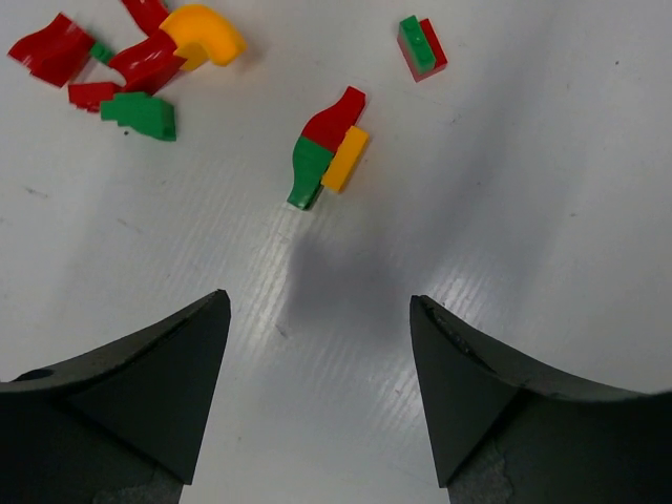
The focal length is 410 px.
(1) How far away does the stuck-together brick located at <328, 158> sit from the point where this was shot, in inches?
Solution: 7.8
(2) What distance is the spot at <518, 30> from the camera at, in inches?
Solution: 8.0
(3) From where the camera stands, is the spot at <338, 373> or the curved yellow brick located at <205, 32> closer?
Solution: curved yellow brick located at <205, 32>
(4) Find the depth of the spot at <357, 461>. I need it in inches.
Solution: 9.0
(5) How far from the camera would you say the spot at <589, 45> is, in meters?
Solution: 0.201
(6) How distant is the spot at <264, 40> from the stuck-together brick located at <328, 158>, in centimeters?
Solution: 7.4
